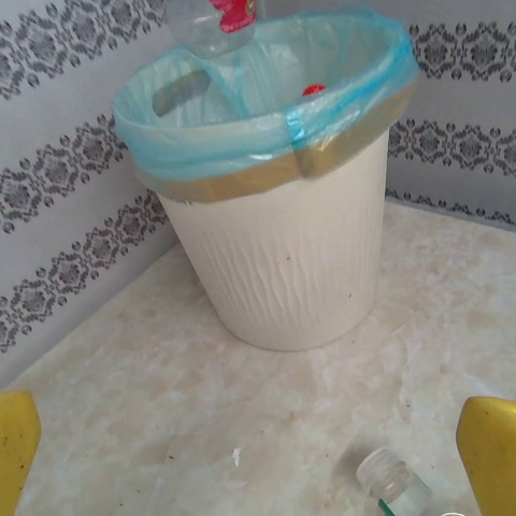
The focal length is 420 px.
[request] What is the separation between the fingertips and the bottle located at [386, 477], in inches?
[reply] 12.1 inches in a straight line.
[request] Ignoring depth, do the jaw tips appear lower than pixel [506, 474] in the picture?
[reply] No.
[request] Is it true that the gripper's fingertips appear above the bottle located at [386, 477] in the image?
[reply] Yes.
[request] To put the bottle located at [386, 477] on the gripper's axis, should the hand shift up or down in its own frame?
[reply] Move down.
